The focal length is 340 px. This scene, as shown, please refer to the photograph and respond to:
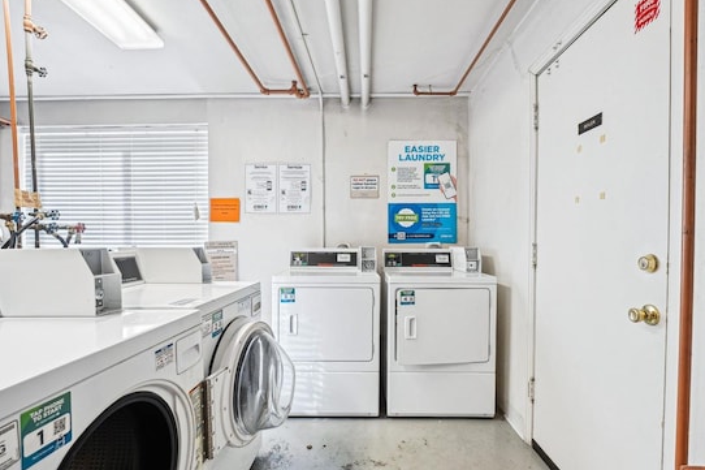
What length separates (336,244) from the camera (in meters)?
2.99

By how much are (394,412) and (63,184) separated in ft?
11.2

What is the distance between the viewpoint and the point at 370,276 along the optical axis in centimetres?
231

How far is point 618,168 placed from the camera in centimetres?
127

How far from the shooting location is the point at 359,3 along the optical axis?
1.69m

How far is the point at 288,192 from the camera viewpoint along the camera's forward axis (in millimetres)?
2997

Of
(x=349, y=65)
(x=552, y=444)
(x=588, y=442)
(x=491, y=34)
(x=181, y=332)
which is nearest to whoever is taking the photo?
(x=181, y=332)

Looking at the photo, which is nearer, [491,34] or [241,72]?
[491,34]

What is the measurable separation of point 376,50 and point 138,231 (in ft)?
8.30

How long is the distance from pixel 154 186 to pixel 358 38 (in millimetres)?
2199

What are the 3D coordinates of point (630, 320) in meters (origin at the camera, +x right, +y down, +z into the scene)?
(0.98, 0.31, 1.19)

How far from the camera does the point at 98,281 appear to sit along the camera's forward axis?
1014 millimetres

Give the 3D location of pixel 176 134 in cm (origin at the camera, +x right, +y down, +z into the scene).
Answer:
(-159, -89, 312)

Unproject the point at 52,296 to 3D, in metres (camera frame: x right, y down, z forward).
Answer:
(-0.88, 0.18, 1.00)

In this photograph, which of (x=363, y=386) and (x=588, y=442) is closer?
(x=588, y=442)

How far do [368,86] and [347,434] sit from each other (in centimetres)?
246

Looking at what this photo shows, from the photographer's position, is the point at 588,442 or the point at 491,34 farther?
the point at 491,34

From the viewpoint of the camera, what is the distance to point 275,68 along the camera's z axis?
2572mm

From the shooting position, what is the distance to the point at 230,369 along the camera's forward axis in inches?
49.4

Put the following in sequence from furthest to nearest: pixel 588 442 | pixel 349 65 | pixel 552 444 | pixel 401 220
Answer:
pixel 401 220 > pixel 349 65 > pixel 552 444 > pixel 588 442

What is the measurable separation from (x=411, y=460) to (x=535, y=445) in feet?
2.30

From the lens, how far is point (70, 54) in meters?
2.36

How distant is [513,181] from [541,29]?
0.80 metres
